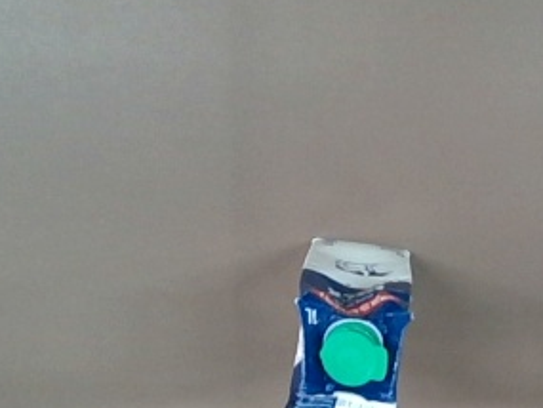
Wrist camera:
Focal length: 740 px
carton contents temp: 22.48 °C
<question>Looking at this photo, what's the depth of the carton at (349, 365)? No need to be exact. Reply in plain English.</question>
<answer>I'd estimate 375 millimetres.</answer>
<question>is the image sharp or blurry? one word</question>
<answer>Blurry</answer>
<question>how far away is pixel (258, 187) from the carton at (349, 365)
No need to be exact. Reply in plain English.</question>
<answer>Roughly 218 millimetres in a straight line.</answer>
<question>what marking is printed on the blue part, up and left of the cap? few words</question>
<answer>1L in white</answer>
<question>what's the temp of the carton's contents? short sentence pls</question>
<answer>The carton's contents are at 22.48 °C.</answer>
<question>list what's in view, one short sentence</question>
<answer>A drink carton with a green cap on a plain grey-brown surface.</answer>
